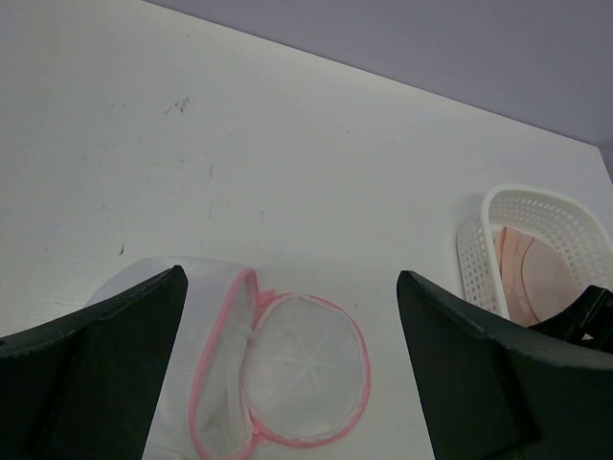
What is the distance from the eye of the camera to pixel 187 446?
0.977 ft

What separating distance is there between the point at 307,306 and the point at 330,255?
0.076 metres

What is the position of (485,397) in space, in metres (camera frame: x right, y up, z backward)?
(0.038, -0.035, -0.079)

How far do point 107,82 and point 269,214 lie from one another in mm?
268

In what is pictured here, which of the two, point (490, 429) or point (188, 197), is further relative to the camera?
point (188, 197)

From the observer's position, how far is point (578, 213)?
1.863 ft

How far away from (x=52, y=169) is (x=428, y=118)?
0.570 m

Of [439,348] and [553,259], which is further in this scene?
[553,259]

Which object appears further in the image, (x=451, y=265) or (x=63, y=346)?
(x=451, y=265)

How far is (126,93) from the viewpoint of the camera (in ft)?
1.578

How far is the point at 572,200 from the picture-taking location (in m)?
0.561

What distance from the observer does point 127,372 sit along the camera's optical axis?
10.3 centimetres

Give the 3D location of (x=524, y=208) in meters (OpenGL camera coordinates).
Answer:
(0.336, 0.037, -0.570)

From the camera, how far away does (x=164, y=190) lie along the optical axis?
1.465ft

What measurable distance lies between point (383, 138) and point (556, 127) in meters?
0.417

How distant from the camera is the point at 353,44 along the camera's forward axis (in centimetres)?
60.2

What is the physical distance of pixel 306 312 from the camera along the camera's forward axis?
1.454 feet

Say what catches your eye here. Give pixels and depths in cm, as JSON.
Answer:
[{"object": "basket", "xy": [551, 206], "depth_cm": 56.9}]
